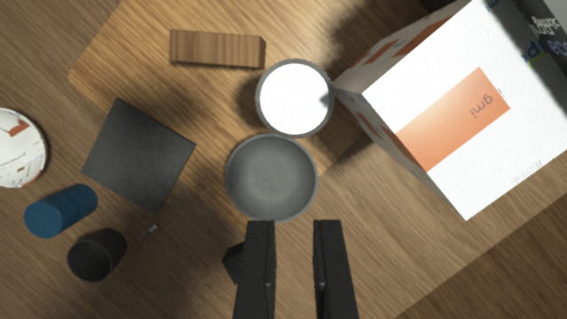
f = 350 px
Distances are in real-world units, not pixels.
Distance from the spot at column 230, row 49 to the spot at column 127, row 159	7 inches
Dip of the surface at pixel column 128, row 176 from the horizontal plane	0°
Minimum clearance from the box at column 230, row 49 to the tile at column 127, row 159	3 inches
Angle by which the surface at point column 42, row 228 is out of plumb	90°
